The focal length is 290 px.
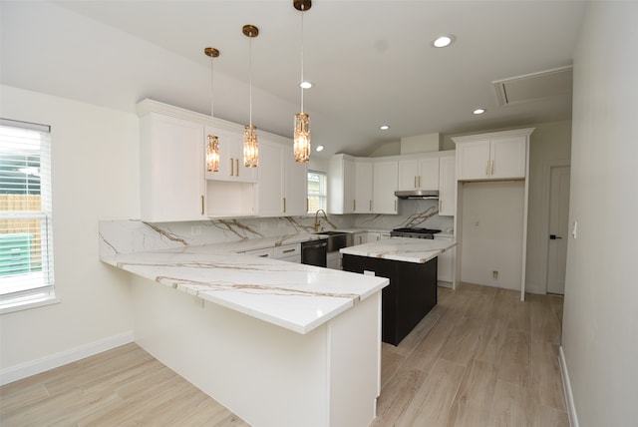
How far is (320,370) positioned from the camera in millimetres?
1440

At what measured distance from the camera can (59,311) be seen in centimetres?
247

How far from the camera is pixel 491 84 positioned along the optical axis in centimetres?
300

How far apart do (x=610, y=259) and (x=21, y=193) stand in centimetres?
381

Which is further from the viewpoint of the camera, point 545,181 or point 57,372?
point 545,181

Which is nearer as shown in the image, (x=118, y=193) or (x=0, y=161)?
(x=0, y=161)

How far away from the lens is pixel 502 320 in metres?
3.39

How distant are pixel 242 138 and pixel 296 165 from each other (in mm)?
1063

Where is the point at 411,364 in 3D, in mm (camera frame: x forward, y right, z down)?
(2479, 795, 1303)

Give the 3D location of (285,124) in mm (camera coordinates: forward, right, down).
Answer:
(4039, -469, -1254)

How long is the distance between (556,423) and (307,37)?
10.3 feet

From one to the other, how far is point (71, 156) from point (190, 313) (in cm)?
176

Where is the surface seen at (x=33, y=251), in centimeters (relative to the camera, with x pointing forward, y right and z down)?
(240, -238, 32)

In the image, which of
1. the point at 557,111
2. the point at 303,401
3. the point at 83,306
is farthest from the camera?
the point at 557,111

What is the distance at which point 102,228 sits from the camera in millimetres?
2688

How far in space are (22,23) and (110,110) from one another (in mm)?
891

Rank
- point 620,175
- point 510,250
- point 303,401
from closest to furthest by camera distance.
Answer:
point 620,175, point 303,401, point 510,250

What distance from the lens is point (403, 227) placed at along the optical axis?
550 cm

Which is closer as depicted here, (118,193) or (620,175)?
(620,175)

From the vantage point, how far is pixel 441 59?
2523 millimetres

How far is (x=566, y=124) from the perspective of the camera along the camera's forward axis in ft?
13.6

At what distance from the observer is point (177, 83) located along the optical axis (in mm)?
2721

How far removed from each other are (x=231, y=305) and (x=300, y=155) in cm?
94
